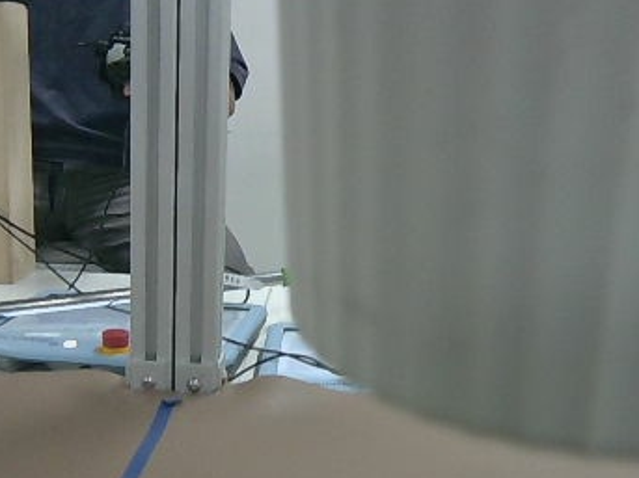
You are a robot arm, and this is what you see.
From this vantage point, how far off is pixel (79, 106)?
Roughly 157.8 cm.
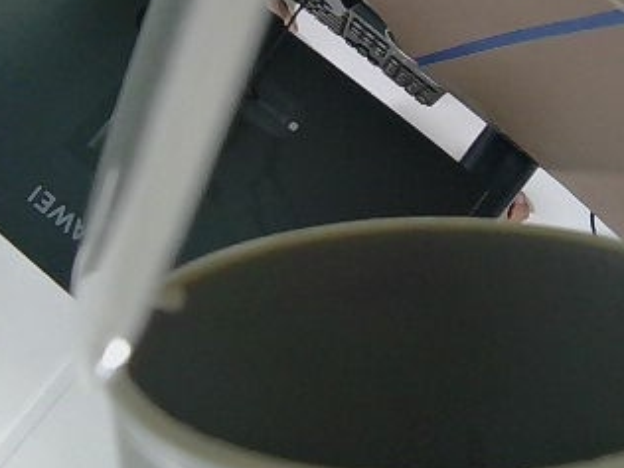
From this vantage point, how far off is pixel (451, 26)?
Roughly 64.0 cm.
